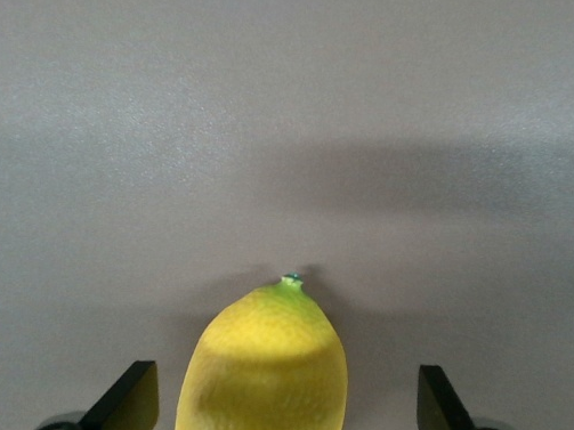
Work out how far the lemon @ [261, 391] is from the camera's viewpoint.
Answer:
14.3 centimeters
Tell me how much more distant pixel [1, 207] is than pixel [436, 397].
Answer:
7.1 centimeters
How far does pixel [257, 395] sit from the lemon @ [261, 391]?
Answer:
0.2 centimeters
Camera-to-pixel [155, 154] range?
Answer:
18.9 centimeters
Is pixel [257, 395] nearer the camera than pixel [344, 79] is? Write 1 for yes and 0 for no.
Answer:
1
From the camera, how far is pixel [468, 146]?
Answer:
18.3 centimeters
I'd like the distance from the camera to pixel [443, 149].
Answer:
18.4 centimeters
